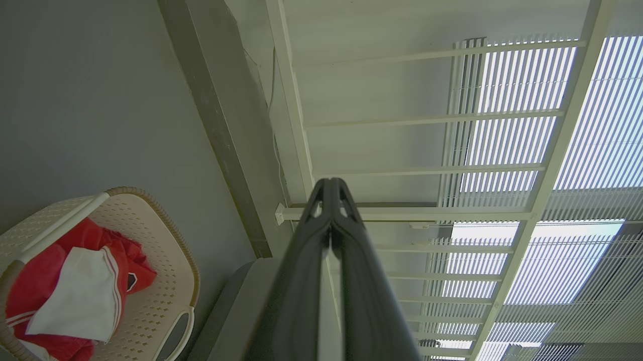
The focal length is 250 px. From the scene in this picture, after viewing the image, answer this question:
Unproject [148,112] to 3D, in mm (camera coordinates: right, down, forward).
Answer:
(-382, -134, 538)

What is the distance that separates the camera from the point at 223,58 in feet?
2.311

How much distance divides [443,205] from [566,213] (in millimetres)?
531

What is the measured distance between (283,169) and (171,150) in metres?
0.583

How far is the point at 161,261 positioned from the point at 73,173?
0.214 metres

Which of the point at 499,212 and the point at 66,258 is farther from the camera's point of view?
the point at 499,212

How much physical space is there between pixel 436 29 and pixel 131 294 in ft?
3.393

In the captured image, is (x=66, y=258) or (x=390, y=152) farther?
(x=390, y=152)

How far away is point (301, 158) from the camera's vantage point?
877 millimetres

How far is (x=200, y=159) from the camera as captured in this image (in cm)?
69.7

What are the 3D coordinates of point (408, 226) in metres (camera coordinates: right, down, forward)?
(0.382, 0.238, 1.065)

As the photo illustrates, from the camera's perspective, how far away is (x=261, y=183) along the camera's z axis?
0.926 metres

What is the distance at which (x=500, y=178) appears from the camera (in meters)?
0.893

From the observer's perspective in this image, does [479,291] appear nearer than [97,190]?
No

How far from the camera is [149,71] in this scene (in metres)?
0.541

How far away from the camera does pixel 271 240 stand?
981 mm

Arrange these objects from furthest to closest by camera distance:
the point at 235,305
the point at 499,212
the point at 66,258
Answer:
the point at 499,212
the point at 235,305
the point at 66,258

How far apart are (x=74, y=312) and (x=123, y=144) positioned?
299 mm

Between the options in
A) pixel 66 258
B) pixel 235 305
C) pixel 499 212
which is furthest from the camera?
pixel 499 212

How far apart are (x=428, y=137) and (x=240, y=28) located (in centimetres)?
74.7

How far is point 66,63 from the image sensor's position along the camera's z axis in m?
0.378

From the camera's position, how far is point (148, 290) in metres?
0.469

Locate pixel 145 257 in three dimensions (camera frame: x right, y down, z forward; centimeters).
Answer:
(-33.1, 16.2, 45.4)
